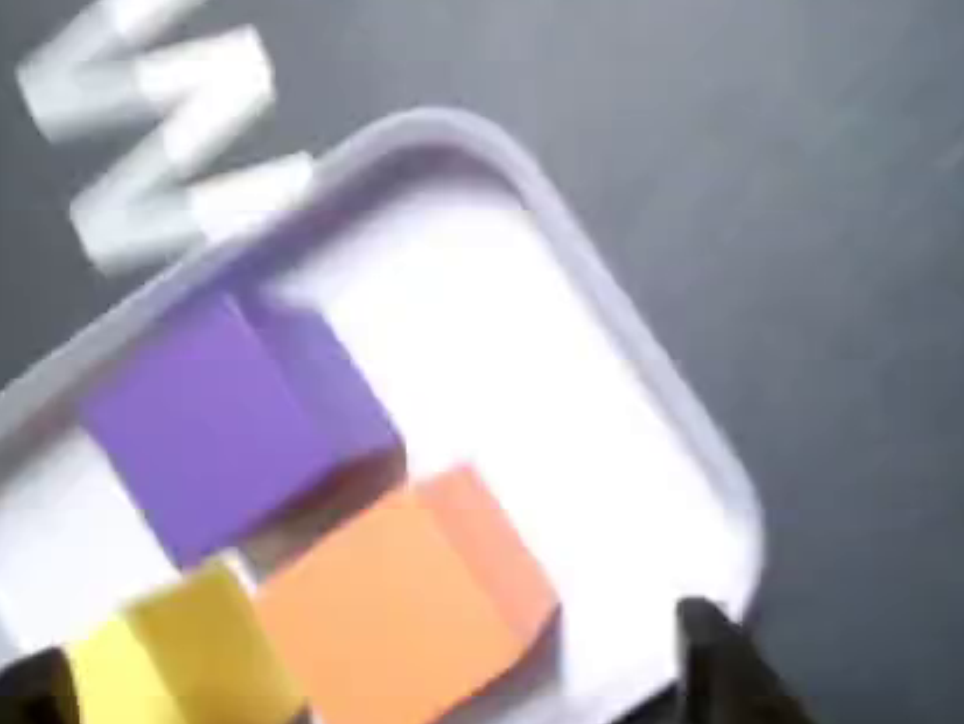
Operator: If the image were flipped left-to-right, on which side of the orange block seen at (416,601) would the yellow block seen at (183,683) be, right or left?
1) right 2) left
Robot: 1) right
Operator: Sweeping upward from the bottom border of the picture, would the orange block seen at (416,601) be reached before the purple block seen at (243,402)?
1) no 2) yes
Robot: 2) yes
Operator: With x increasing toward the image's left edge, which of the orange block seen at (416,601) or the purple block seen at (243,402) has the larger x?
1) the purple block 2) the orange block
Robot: 1) the purple block
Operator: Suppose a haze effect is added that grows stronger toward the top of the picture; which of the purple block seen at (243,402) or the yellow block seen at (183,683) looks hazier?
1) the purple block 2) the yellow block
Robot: 1) the purple block
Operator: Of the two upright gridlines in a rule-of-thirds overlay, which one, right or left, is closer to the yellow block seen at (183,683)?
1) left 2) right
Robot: 1) left
